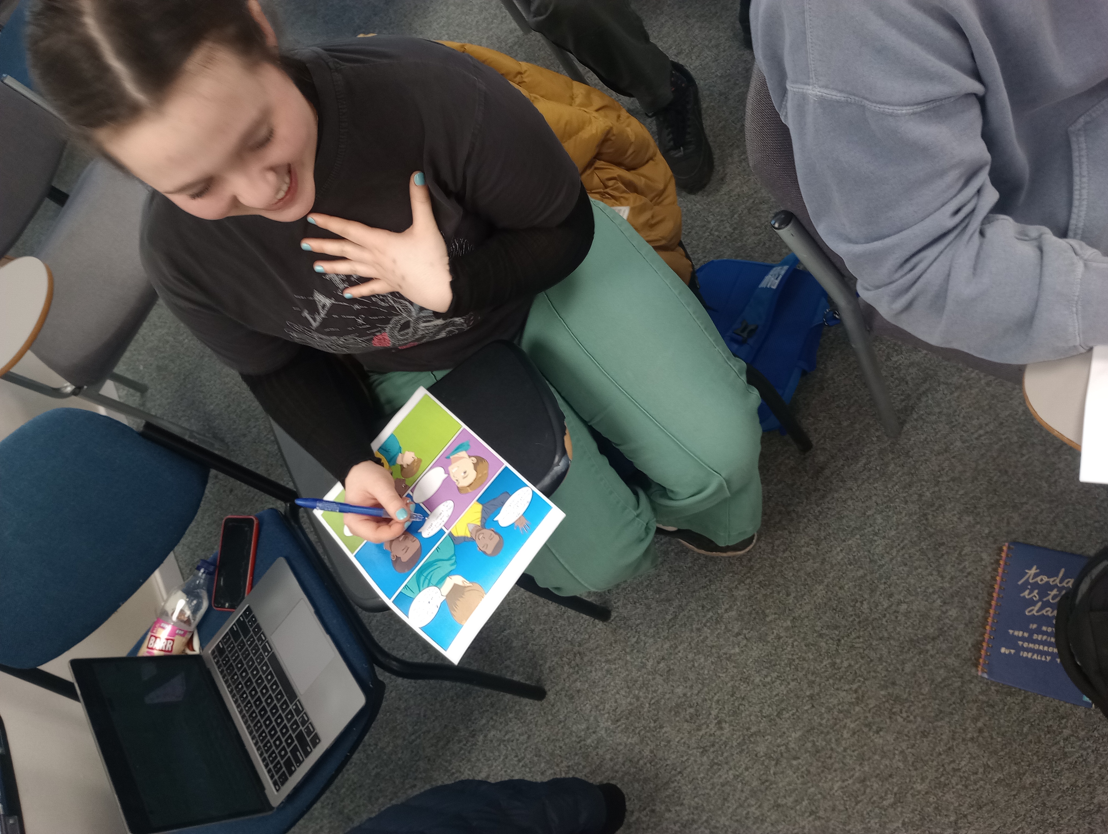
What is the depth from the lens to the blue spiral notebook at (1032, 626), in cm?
116.7
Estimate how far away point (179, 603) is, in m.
1.205
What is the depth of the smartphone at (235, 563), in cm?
119.4
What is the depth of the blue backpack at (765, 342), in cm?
136.3
